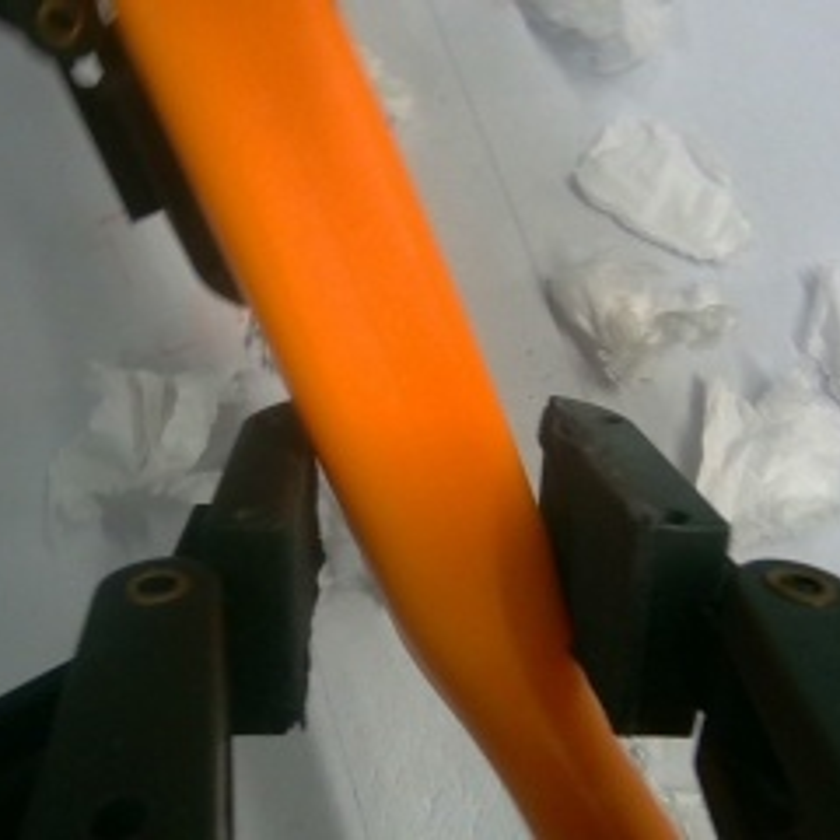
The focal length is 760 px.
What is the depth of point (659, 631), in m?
0.072
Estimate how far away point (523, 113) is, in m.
0.235
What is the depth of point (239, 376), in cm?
19.8
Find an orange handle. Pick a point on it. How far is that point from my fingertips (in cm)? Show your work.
Where the fingertips would meet: pixel (422, 463), depth ≈ 11.2 cm
Orange handle: pixel (246, 64), depth ≈ 7.6 cm
Ahead = object depth - fingertip depth = 7.6 - 11.2 = -3.6 cm
Right of the fingertips ≈ -2.0 cm
Down from the fingertips ≈ -4.2 cm
Distance = √(ahead² + right² + down²) = √((-3.6)² + (-2.0)² + (-4.2)²) = 5.9 cm
